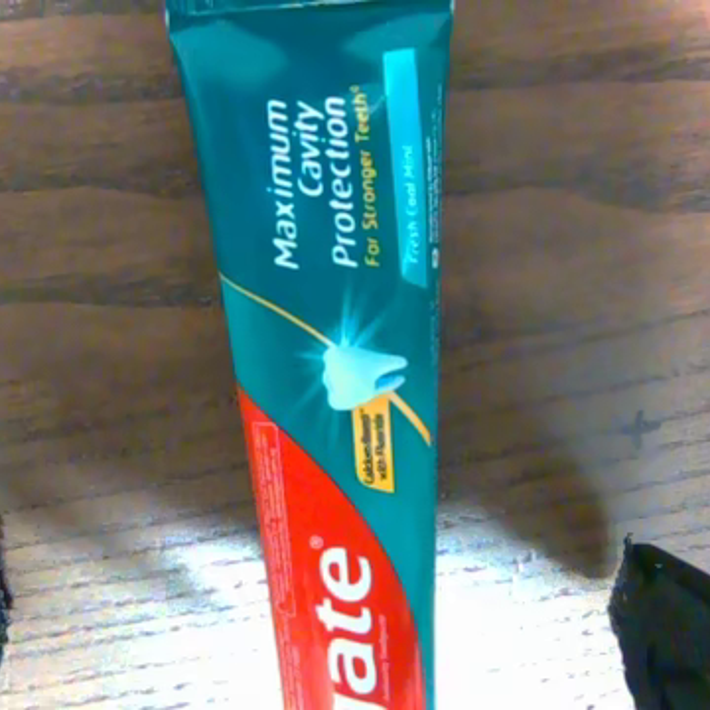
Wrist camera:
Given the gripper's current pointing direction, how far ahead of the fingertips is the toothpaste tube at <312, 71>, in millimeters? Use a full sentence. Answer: Counting only the direction the gripper points, the toothpaste tube at <312, 71> is ahead of the jaw tips by 7 mm.
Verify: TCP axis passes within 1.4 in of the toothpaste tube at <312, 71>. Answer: No
